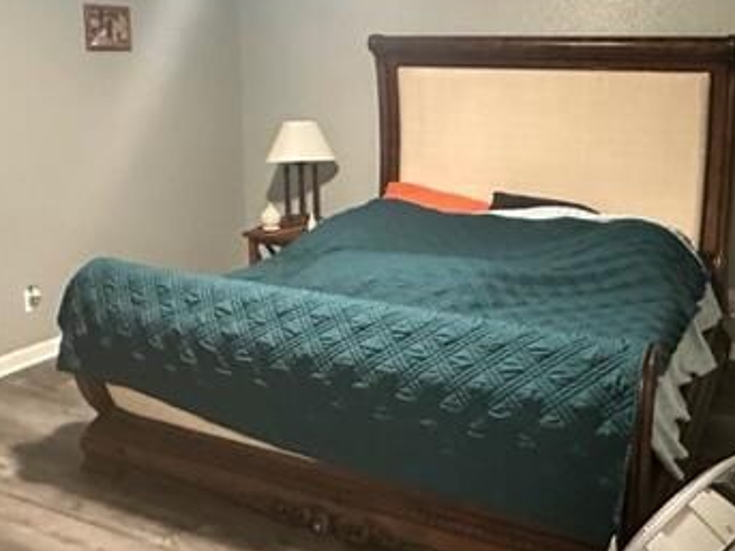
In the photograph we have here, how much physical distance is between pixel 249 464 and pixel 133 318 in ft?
1.93

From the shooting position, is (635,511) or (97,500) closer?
(635,511)

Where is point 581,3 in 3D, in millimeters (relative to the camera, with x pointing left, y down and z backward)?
(-1075, -1368, -3706)

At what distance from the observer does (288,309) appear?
7.84ft

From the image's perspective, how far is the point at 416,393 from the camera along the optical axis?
7.01ft

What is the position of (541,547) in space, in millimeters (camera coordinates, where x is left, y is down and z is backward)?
(-475, 729, -2164)

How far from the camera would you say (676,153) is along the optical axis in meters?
3.52

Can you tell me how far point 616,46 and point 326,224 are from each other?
64.3 inches

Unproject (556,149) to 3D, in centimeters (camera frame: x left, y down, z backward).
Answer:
(-96, -64, -383)

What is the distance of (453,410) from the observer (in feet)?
6.86

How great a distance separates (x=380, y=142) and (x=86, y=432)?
221cm

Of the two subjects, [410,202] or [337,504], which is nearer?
[337,504]

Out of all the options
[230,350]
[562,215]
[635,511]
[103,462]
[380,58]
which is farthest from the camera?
[380,58]

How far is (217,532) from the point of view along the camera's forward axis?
2.60m

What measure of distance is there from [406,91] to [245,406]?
7.62 ft

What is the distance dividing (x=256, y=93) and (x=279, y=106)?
194 mm

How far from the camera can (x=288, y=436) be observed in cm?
243

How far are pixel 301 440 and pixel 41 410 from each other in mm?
1603

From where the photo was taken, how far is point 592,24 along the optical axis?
3.70 metres

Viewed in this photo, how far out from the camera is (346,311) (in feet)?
7.60

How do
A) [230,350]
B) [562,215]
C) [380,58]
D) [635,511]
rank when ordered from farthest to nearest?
[380,58], [562,215], [230,350], [635,511]

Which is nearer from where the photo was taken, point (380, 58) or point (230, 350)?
point (230, 350)

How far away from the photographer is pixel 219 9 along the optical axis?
4662mm
